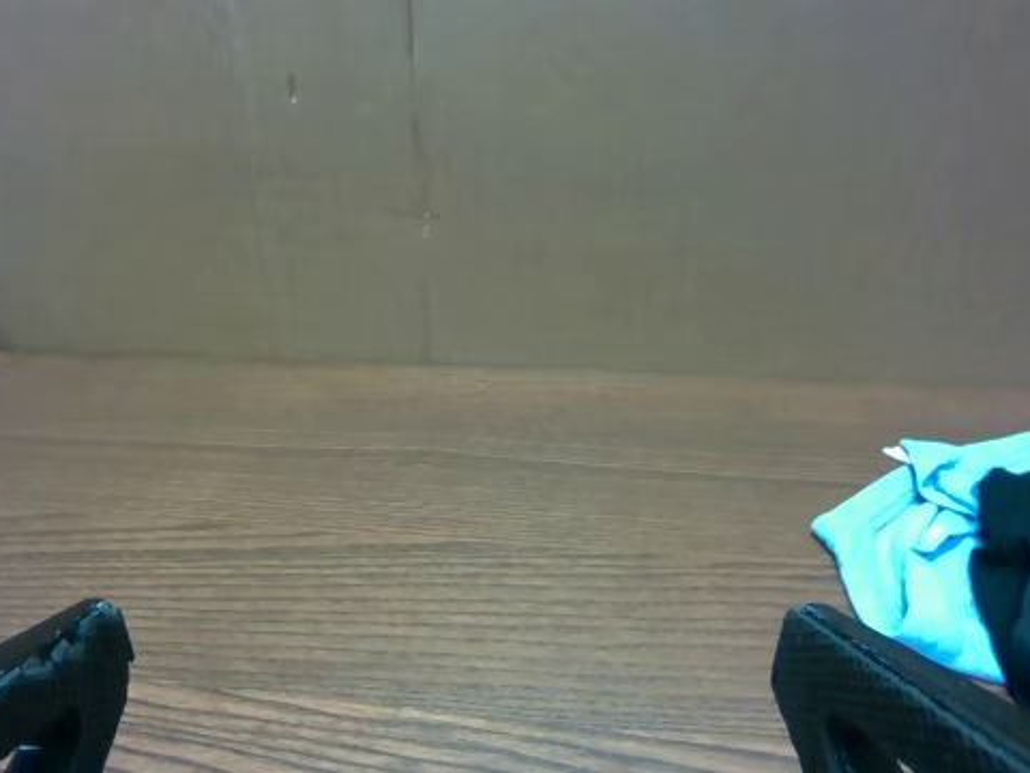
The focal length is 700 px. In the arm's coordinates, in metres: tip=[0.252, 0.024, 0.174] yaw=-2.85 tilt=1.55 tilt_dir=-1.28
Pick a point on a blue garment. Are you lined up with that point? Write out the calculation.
Blue garment: pixel (932, 535)
Where the gripper would land if lowered vertically: below the image
Gap right in the image ≈ 0.264 m
Gap up in the image ≈ 0.244 m
Image right, in the arm's axes = (cos(yaw), sin(yaw)) = (cos(-2.85), sin(-2.85)) = (-0.958, -0.287)
Image up, in the arm's axes = (-sin(yaw), cos(yaw)) = (0.287, -0.958)
Move = gap right × image right + gap up × image up = 0.264 × (-0.958, -0.287) + 0.244 × (0.287, -0.958) = (-0.183, -0.310) m
Goal = tip + move = (0.252, 0.024) + (-0.183, -0.310) = (0.069, -0.286) m
Distance to move = √((-0.183)² + (-0.310)²) = 0.360 m
Lined up (within 0.02 m)? 0.360 ≥ 0.02, so no
